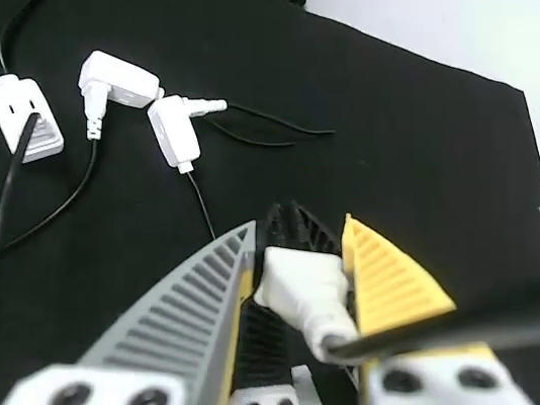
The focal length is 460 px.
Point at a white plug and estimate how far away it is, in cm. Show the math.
Position in the image: (16, 98)
Endpoints: (7, 75), (42, 157)
Size in the image = √((42 - 7)² + (157 - 75)²) = 89 px
True size ≈ 6.2 cm
Distance = focal length · true size / size in the image = 460 · 6.2 / 89 = 32.0 cm
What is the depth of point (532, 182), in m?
0.642
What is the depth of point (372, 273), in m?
0.103
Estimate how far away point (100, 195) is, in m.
0.327
